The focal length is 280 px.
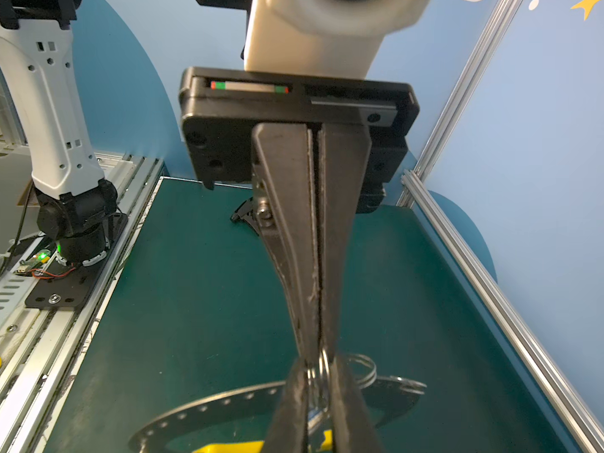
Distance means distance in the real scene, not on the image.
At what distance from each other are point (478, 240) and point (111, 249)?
2.514ft

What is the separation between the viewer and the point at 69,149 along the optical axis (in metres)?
0.37

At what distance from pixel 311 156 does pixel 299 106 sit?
21 millimetres

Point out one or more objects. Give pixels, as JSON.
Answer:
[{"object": "small metal ring", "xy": [324, 371]}]

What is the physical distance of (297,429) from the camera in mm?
68

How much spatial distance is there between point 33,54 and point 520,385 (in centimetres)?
83.6

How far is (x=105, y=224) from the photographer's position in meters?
0.51

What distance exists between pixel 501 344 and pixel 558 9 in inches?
24.43

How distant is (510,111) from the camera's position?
23.21 inches

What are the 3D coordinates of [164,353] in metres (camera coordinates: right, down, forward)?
(-0.194, 0.168, 0.427)

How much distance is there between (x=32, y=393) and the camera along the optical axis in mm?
367

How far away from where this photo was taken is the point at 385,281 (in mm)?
631

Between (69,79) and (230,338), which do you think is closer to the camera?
(69,79)

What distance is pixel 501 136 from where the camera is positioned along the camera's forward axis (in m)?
0.61

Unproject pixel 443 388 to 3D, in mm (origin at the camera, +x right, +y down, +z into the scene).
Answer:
(241, 254, 486)

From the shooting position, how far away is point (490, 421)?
0.46 metres

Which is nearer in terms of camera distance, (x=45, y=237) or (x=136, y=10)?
(x=45, y=237)

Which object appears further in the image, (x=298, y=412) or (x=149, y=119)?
(x=149, y=119)
